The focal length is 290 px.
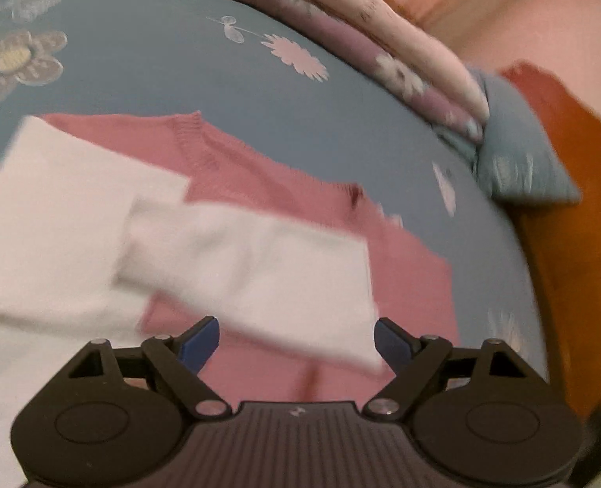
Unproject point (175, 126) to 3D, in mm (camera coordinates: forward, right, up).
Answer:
(222, -107, 102)

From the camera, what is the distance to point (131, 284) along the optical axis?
0.492 ft

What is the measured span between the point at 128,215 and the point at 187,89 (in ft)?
0.597

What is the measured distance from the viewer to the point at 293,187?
280mm

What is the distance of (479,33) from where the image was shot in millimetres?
1393

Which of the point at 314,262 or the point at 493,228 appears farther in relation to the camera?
the point at 493,228

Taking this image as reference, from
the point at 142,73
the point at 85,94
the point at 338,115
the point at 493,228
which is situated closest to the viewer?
the point at 85,94

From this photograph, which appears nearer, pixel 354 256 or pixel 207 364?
pixel 207 364

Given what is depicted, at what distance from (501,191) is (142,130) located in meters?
0.909

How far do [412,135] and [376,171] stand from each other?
0.278 meters

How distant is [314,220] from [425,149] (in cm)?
46.9

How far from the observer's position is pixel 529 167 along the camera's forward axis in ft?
2.211

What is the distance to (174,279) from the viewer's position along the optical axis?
16.5 centimetres

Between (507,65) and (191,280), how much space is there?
6.282ft

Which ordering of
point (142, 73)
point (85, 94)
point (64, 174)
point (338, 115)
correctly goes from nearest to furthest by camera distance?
point (64, 174), point (85, 94), point (142, 73), point (338, 115)

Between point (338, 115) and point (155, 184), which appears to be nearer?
point (155, 184)

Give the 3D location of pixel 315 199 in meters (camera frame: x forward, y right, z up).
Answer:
(0.288, 0.015, 0.043)

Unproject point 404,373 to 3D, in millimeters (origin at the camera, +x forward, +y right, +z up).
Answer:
(75, 30, -37)

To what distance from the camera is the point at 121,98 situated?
0.706ft

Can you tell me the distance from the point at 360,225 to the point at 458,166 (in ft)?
1.991

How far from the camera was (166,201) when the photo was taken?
182 mm

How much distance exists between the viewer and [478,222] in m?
0.599

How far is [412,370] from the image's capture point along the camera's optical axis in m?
0.075
